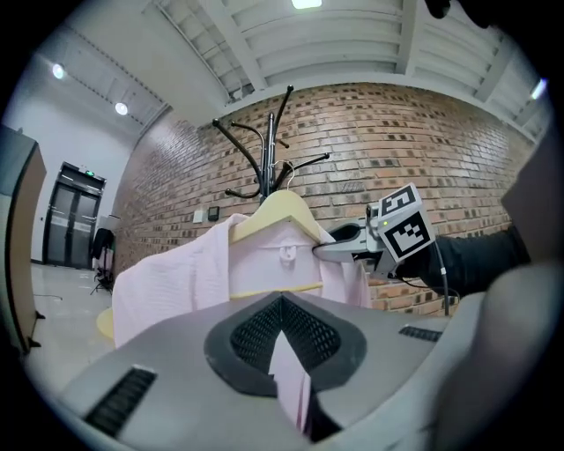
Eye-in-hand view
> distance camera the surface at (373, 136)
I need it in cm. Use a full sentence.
In camera coordinates, the surface at (373, 136) has a depth of 63.3 cm.
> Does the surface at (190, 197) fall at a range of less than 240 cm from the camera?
Yes
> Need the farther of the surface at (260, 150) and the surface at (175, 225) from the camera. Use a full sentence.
Checking the surface at (260, 150) against the surface at (175, 225), the farther from the camera turns out to be the surface at (175, 225).
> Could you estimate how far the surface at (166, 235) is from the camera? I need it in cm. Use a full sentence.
The photo places the surface at (166, 235) at a depth of 100.8 cm.
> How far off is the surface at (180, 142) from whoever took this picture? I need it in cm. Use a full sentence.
The distance between the lens and the surface at (180, 142) is 141.5 cm.
